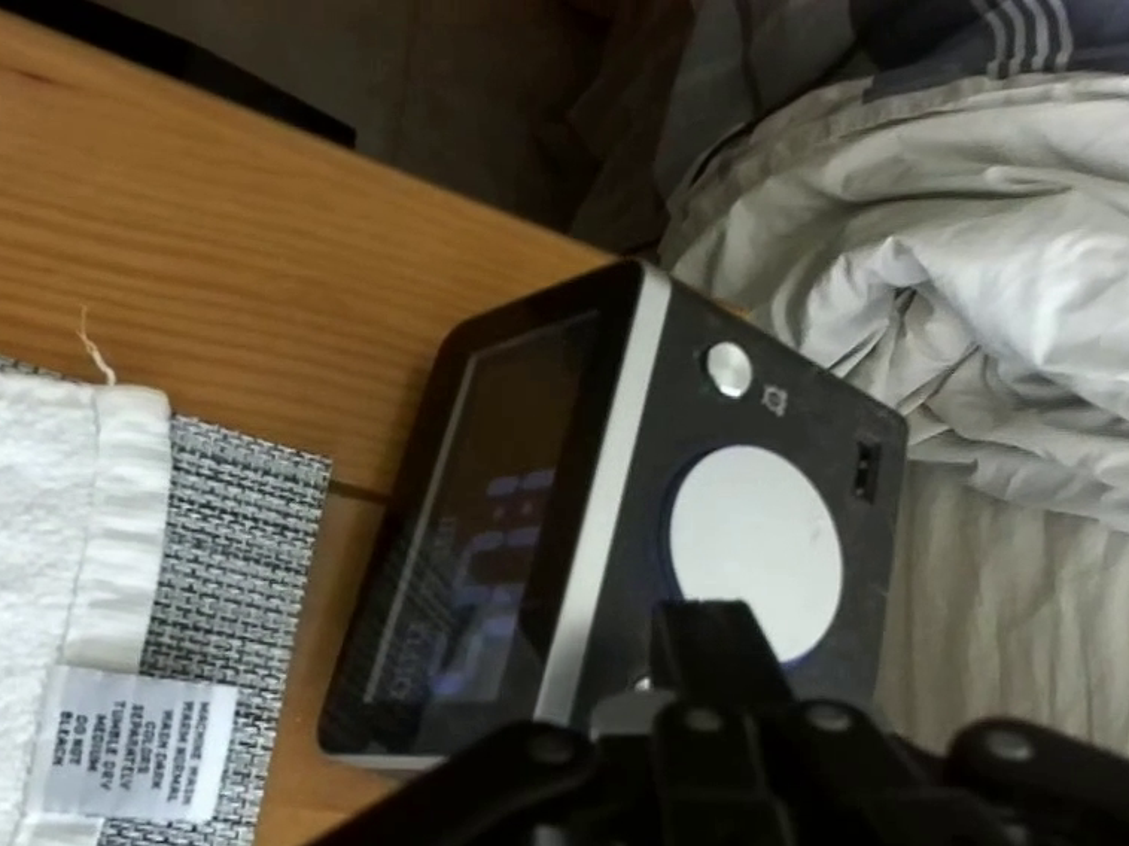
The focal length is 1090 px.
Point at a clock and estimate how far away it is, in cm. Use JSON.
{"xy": [626, 572], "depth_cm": 18.2}
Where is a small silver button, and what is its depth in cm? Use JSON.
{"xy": [730, 370], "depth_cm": 20.1}
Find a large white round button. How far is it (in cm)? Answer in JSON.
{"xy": [763, 523], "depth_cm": 19.5}
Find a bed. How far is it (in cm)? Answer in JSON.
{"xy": [1113, 328], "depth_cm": 42.5}
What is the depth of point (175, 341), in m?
0.22
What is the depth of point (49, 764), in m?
0.19
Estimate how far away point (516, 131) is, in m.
1.09
